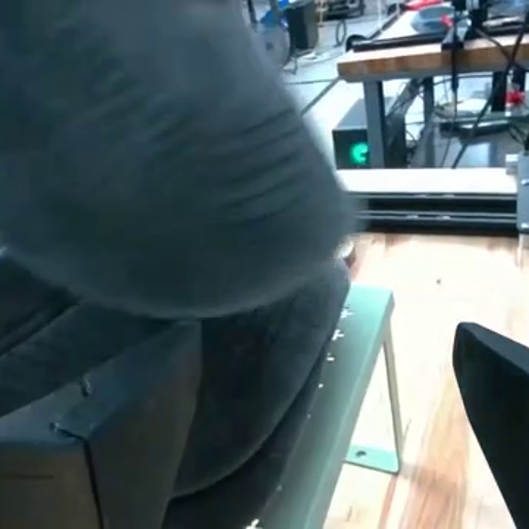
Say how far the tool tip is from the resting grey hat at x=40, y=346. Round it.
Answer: Around 4 inches to the resting grey hat at x=40, y=346.
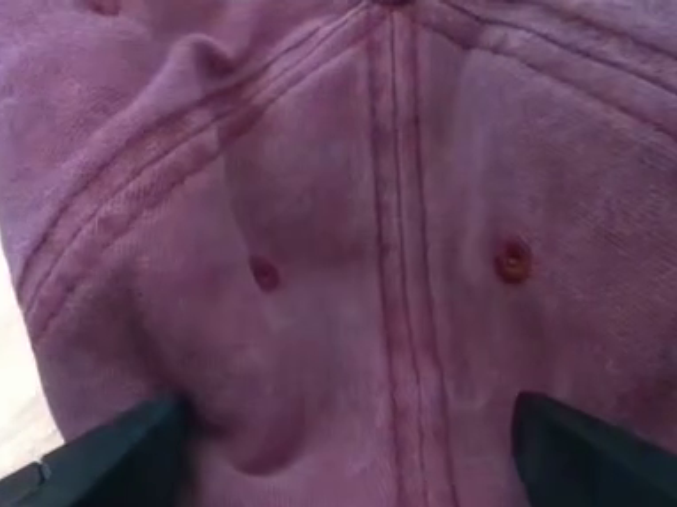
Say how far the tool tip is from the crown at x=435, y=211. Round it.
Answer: Around 2 inches to the crown at x=435, y=211.
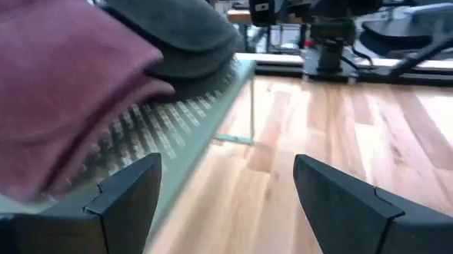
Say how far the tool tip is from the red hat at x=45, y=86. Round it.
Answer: Around 5 inches to the red hat at x=45, y=86.
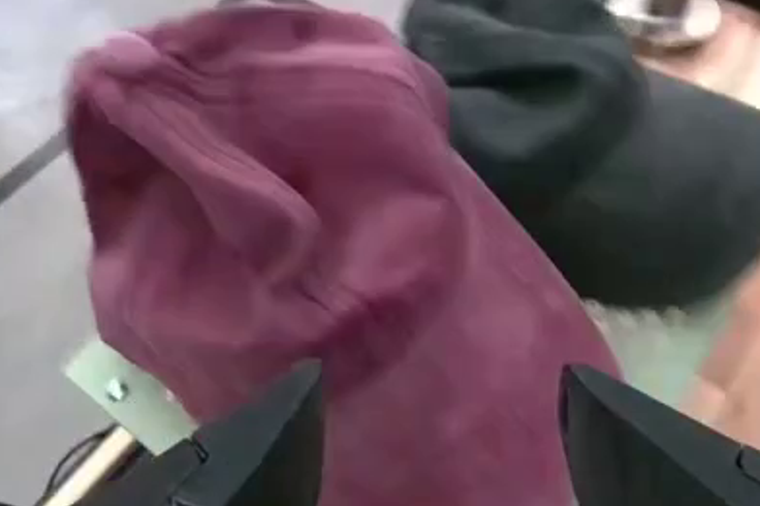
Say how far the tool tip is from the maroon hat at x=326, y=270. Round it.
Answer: Around 4 inches to the maroon hat at x=326, y=270.
